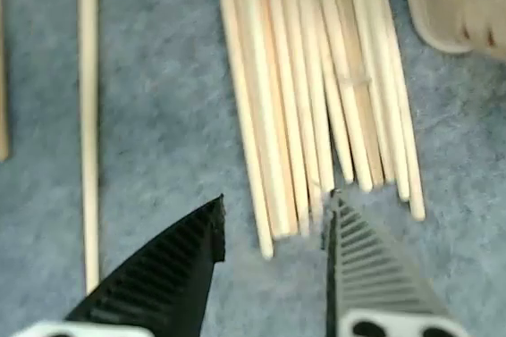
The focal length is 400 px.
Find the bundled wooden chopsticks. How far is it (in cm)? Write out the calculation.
Pixel: (309, 87)
Edges: (236, 96), (402, 69)
Span in pixels = sqrt((402 - 236)^2 + (96 - 69)^2) = 168 px
True span ≈ 6.5 cm
Depth = focal length * true span / span in pixels = 400 * 6.5 / 168 = 15.5 cm
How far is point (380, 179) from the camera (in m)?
0.173
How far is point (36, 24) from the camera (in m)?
0.163
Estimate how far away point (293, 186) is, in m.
0.179
